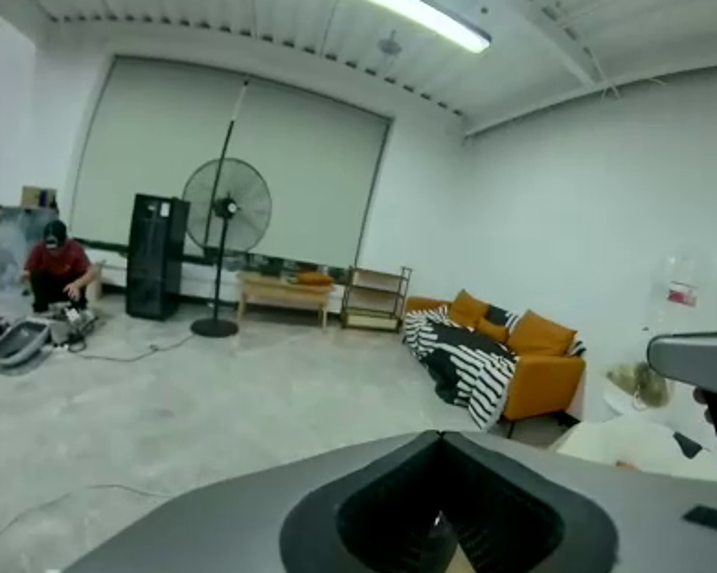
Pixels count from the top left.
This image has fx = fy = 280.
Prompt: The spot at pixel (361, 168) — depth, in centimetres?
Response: approx. 323.5 centimetres

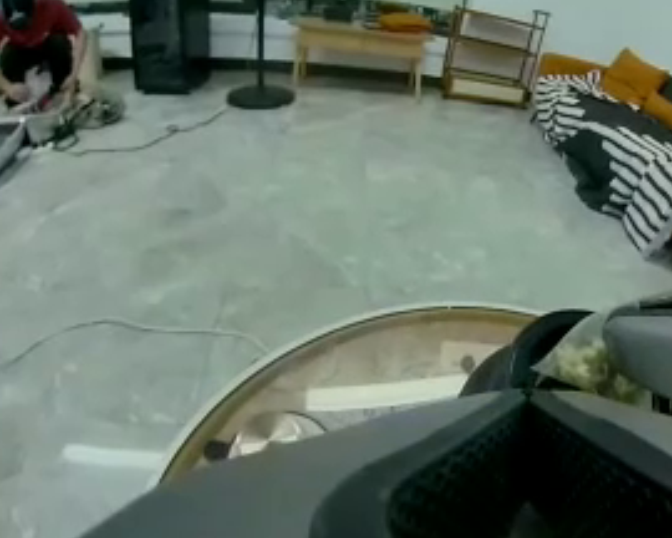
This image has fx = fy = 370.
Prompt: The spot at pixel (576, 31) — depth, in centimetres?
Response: approx. 219.4 centimetres

